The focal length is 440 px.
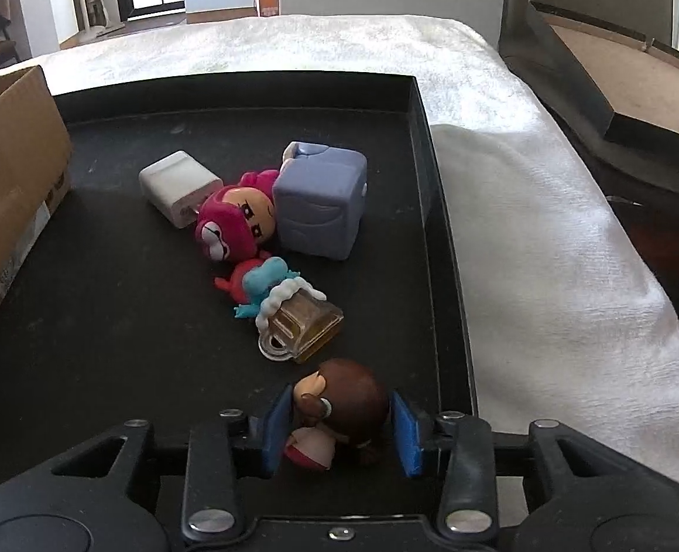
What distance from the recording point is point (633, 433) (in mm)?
135

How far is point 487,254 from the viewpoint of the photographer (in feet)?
0.68

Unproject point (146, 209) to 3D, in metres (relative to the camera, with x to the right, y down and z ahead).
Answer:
(-0.112, -0.039, 0.235)

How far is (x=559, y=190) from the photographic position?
0.25 metres

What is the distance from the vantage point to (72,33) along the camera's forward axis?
2217 millimetres

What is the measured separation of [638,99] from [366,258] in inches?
17.60

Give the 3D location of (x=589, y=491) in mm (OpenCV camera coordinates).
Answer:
(41, 35, 56)

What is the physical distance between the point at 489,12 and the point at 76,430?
1641 mm

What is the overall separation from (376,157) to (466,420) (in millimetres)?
210

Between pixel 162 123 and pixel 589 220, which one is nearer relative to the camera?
pixel 589 220

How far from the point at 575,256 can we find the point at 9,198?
0.981 feet

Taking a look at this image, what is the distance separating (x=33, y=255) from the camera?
21.0 centimetres

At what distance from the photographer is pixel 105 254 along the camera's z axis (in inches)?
8.25

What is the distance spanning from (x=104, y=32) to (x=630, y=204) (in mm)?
3212

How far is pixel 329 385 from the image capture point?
0.12 metres

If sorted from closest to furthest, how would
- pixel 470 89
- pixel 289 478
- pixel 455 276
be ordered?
pixel 289 478 → pixel 455 276 → pixel 470 89

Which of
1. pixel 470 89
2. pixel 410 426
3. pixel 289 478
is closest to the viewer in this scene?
pixel 410 426

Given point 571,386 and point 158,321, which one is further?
point 158,321

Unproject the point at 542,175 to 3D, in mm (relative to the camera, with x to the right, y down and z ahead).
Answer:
(131, -66, 255)

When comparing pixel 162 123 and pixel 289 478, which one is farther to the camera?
pixel 162 123

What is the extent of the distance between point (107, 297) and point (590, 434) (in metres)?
0.22

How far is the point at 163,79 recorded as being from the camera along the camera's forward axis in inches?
11.81

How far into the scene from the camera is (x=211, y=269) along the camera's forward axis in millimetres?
203
